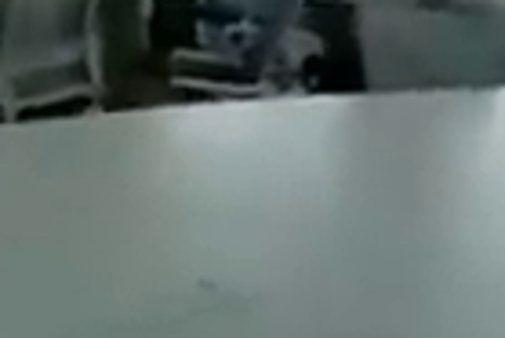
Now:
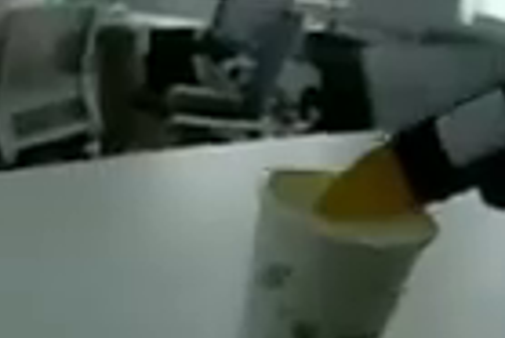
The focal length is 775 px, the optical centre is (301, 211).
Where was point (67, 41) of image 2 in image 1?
[70, 5]
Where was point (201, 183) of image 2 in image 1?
[192, 138]
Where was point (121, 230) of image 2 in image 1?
[110, 182]
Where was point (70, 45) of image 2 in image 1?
[73, 8]
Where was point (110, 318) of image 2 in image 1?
[89, 258]
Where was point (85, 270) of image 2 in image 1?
[69, 215]
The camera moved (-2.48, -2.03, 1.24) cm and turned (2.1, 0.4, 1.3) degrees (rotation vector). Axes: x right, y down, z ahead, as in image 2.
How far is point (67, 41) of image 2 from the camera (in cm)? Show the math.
In image 1: (70, 5)
Lens distortion: too large to triangulate
Depth ≈ 246.3 cm
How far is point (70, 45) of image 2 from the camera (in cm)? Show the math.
In image 1: (73, 8)
Lens distortion: too large to triangulate
Depth ≈ 247.5 cm
